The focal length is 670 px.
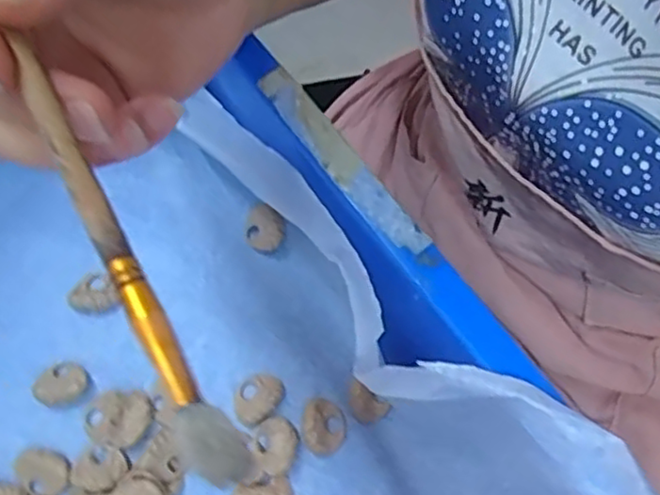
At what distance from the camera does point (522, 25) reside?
0.219 m

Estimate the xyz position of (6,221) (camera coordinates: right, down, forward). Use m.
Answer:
(-0.159, -0.013, 0.327)

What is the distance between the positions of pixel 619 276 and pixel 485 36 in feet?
0.369

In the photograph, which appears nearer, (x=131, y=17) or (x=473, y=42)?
(x=131, y=17)

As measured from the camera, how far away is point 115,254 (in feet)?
0.449

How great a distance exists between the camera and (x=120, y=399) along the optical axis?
293 millimetres

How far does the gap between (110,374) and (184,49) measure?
0.502 feet

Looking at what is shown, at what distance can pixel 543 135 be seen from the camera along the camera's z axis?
231mm

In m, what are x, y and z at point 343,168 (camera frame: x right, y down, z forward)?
(0.005, -0.030, 0.256)

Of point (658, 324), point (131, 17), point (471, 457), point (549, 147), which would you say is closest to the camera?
point (131, 17)

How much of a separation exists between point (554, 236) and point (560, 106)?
8.5 cm

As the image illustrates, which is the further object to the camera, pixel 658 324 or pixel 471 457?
pixel 658 324

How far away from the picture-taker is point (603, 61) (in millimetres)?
206

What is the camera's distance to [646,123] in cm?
19.9

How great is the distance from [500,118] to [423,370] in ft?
0.322

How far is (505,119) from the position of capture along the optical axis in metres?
0.247

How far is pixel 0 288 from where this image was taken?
314mm

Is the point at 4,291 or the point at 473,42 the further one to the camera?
the point at 4,291

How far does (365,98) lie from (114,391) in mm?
269

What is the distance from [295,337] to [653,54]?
18.6cm

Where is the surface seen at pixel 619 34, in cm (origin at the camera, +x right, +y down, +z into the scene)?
(8.7, -6.4, 20.0)

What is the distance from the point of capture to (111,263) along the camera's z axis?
0.136 m

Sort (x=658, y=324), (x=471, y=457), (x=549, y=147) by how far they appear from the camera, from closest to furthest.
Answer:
(x=549, y=147)
(x=471, y=457)
(x=658, y=324)
